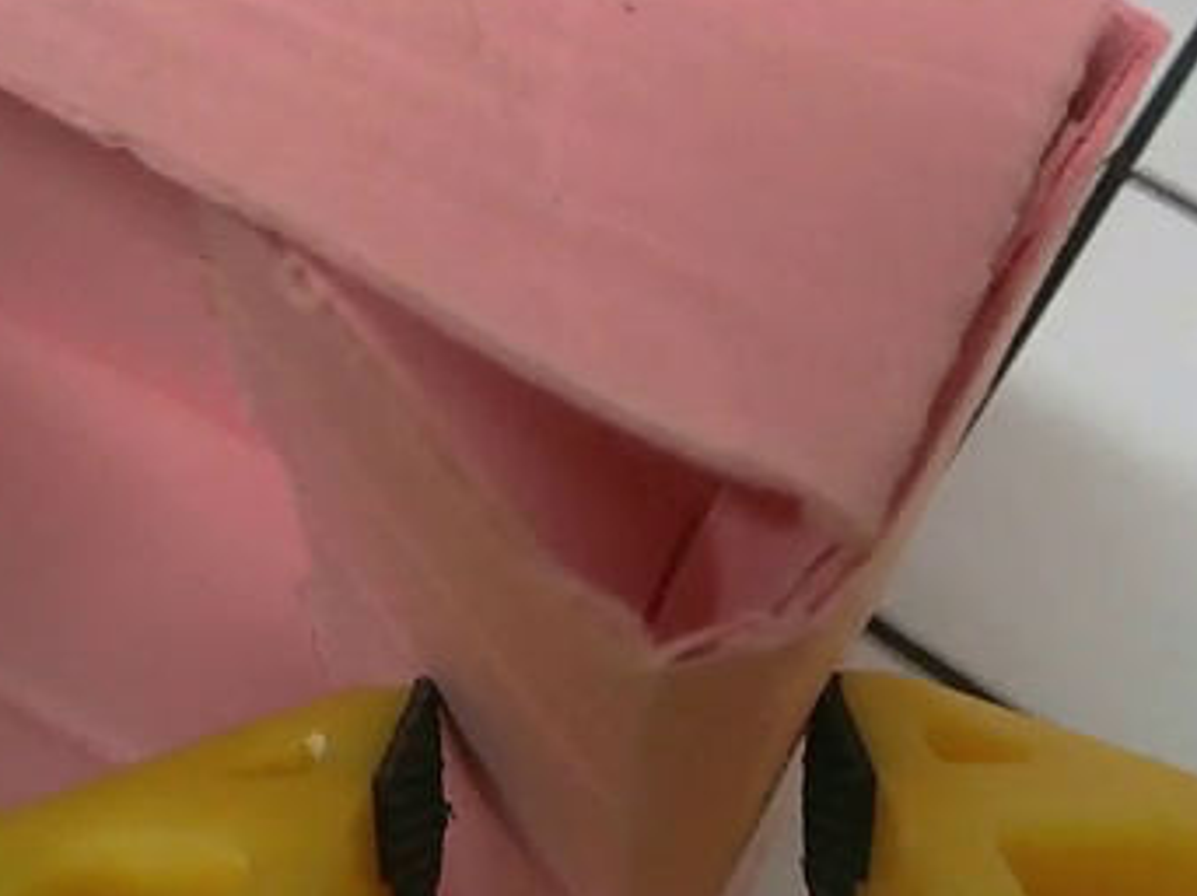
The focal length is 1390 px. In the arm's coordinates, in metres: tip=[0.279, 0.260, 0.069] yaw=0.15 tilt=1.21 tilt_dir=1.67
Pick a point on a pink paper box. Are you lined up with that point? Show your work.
Pink paper box: pixel (400, 215)
Where the gripper would land if lowered straight down: (621, 756)
Gap right in the picture ≈ -0.016 m
Gap up in the picture ≈ 0.002 m
Picture right, in the arm's axes = (cos(yaw), sin(yaw)) = (cos(0.15), sin(0.15)) = (0.989, 0.149)
Picture up, in the arm's axes = (-sin(yaw), cos(yaw)) = (-0.149, 0.989)
Move = gap right × picture right + gap up × picture up = -0.016 × (0.989, 0.149) + 0.002 × (-0.149, 0.989) = (-0.016, 0.000) m
Target = tip + move = (0.279, 0.260) + (-0.016, 0.000) = (0.263, 0.260) m
Distance to move = √((-0.016)² + 0.000²) = 0.016 m
Lined up (within 0.02 m)? 0.016 < 0.02, so yes
